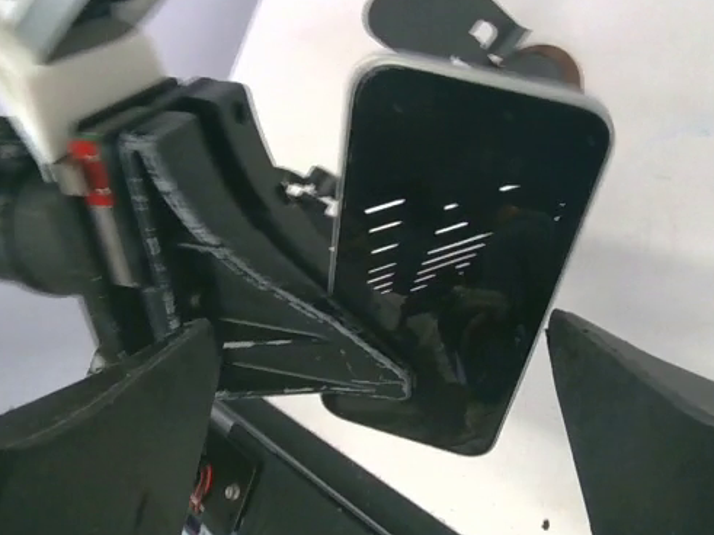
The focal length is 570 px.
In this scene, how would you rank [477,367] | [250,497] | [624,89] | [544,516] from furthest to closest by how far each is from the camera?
[250,497]
[624,89]
[544,516]
[477,367]

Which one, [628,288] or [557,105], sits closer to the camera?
[557,105]

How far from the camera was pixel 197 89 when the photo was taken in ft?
0.59

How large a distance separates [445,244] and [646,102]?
27.8 cm

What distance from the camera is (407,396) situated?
0.680 feet

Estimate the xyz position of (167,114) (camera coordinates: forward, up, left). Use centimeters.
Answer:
(16.6, 4.4, 5.4)

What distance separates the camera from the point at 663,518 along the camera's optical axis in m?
0.09

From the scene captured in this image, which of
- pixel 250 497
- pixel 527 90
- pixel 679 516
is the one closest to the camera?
pixel 679 516

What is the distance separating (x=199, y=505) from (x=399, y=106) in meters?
0.52

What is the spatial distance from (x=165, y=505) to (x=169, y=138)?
0.09m

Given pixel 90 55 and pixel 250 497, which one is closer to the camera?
pixel 90 55

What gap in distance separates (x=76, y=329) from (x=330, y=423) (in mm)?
485

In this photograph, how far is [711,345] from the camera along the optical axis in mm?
307

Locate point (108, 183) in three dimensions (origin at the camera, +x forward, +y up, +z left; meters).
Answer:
(0.159, 0.023, 0.068)

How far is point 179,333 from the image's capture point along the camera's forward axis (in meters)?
0.13

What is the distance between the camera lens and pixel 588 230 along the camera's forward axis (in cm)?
37.4

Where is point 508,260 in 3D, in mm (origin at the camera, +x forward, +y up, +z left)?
(169, 2, -46)

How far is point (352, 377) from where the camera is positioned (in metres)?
0.20

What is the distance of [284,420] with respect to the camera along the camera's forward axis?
0.53 metres

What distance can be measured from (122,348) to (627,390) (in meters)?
0.15

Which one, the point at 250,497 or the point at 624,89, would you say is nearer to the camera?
the point at 624,89

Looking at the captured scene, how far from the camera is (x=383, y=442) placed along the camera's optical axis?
1.459 ft

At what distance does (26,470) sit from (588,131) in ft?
0.43
